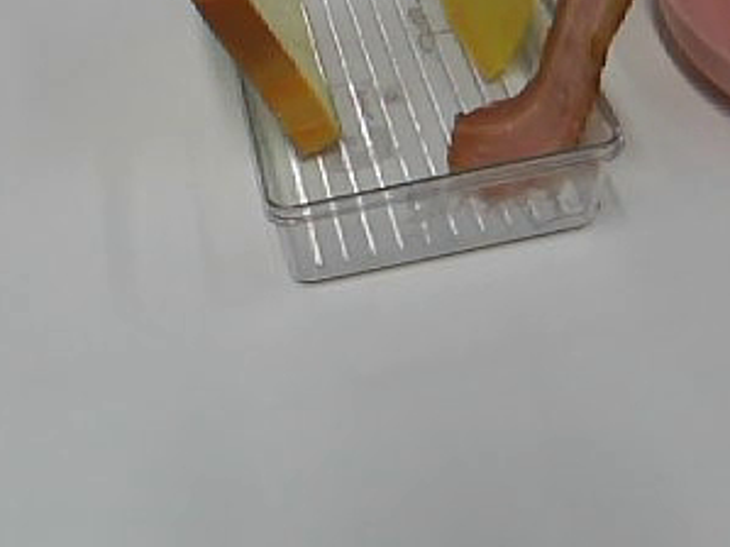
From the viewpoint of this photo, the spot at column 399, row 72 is 53.5 cm away.
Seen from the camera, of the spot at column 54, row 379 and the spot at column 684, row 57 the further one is the spot at column 684, row 57.
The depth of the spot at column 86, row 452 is 42.0 cm.
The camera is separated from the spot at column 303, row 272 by 46.4 cm.
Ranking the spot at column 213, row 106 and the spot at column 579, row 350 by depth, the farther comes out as the spot at column 213, row 106.
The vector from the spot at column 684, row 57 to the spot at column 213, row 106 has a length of 20.8 cm.
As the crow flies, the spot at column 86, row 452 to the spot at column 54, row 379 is 3.6 cm.
